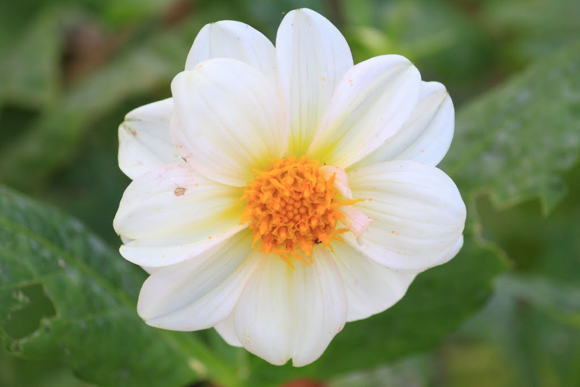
So which is further, the point at <48, 224> or the flower disc florets? -> point at <48, 224>
Determine the distance from the creamy white bloom near <285, 188> to the flower disc florets near <293, 208>. Report lengths in mm. -> 5
Tell me how far it is between the white petal near <310, 71> and the point at <48, 224>. Report lengths in mm. -> 80
How far off is the creamy white bloom from whoever took this picture in mm? -> 205
How far is the white petal near <310, 71> from where the picture was taken in mm? -> 208
distance camera the point at <324, 225>
Report lengths in mm. -> 206
How far would I have to move to get from the point at <187, 323> to the point at <261, 100> in a straight line in mm? -> 49
